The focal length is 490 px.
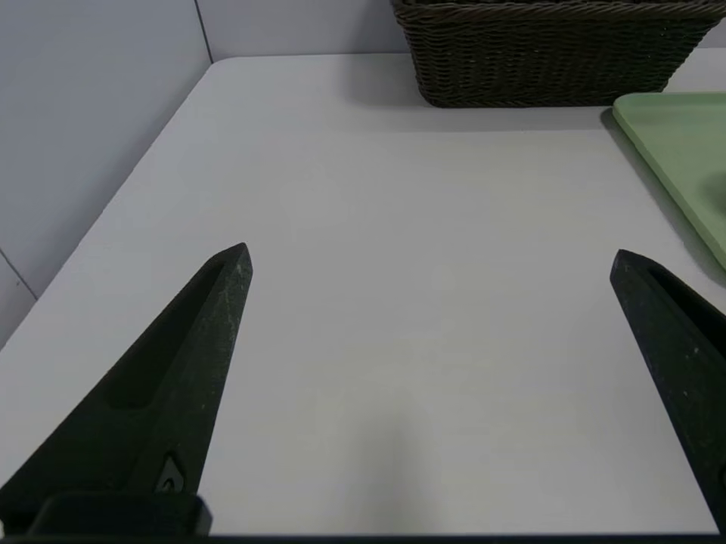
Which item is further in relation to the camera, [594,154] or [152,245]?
[594,154]

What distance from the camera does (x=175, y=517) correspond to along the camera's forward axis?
6.0cm

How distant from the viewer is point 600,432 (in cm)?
22.0

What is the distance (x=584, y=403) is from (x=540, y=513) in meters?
0.061

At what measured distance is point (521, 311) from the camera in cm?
27.9

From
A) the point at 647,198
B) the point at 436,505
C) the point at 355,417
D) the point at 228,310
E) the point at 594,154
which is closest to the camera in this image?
the point at 228,310

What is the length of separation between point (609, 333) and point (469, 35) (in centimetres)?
28.0

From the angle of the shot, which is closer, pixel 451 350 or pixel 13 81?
pixel 451 350

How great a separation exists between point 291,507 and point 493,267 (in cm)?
18.3

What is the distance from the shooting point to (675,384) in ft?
0.304

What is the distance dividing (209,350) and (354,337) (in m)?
0.181

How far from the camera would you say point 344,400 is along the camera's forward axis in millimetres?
245

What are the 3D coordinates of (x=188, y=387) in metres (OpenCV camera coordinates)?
(-0.030, 0.020, 0.086)

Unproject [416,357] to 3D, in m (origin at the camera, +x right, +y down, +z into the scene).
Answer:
(0.029, 0.046, 0.260)

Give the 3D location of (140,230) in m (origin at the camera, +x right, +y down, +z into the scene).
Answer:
(-0.161, -0.030, 0.363)

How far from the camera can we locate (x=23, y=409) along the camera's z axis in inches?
10.09

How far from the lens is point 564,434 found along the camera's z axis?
0.725 feet

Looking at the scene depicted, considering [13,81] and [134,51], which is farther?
[134,51]

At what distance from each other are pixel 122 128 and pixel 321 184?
19.1 cm

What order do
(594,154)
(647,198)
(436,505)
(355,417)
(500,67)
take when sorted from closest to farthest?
(436,505)
(355,417)
(647,198)
(594,154)
(500,67)

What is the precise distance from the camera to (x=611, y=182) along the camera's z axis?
0.369 m

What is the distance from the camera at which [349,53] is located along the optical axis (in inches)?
24.08

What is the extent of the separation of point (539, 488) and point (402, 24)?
374 millimetres
